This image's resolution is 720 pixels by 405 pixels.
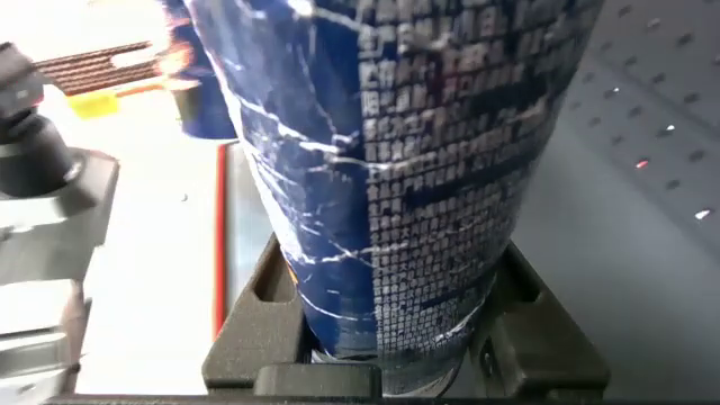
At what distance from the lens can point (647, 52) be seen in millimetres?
259

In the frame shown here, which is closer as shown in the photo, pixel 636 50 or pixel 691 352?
pixel 691 352

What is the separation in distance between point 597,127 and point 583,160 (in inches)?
1.17

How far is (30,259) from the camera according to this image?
381mm

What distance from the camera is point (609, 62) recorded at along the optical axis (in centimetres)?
28.8

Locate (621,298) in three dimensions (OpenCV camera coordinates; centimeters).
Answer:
(16.0, 5.9, 22.4)

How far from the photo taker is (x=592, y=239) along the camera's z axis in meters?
0.257

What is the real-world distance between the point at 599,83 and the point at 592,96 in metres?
0.011

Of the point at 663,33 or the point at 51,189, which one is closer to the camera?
the point at 663,33

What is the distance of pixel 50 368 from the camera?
1.070 feet

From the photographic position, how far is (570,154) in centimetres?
33.3

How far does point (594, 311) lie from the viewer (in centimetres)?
22.2

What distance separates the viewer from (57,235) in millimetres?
401

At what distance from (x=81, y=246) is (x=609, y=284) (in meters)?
0.484

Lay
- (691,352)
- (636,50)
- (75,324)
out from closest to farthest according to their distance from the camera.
(691,352)
(636,50)
(75,324)

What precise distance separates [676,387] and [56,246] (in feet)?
1.742

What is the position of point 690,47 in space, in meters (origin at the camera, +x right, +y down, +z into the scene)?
(0.209, -0.097, 0.232)
